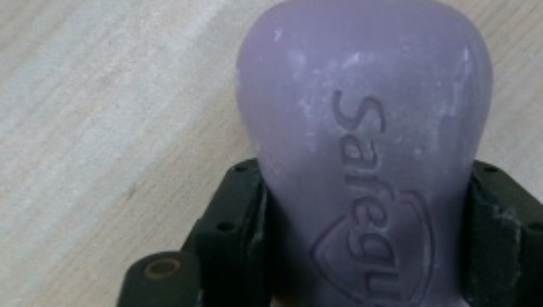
Of the surface at 355,170 and the surface at 103,136, the shallower in depth is the surface at 355,170.
Seen from the camera, the pale wooden tabletop at pixel 46,68 lies at a depth of 10.9 cm.
Of the surface at 335,265 and the surface at 173,234, the camera is closer to the surface at 335,265.
The surface at 537,172 has a depth from the camera of 10.9 cm.
